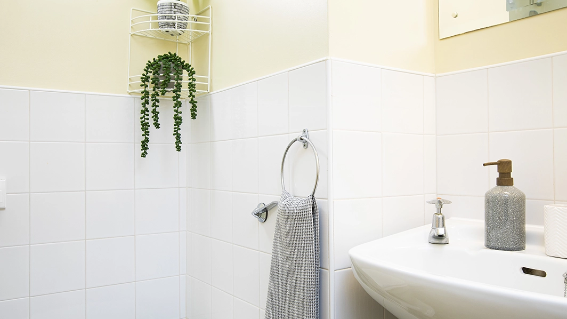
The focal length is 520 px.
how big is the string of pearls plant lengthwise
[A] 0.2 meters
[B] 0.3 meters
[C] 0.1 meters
B

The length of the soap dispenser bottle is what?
0.2 meters

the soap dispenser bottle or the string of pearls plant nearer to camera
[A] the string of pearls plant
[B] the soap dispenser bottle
B

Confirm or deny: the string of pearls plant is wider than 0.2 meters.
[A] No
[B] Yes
A

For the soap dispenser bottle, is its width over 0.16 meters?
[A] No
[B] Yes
A

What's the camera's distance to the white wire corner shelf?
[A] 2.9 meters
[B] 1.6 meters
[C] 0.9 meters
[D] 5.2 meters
B

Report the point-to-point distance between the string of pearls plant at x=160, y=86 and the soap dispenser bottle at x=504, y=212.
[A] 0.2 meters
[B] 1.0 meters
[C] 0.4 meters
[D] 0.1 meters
B

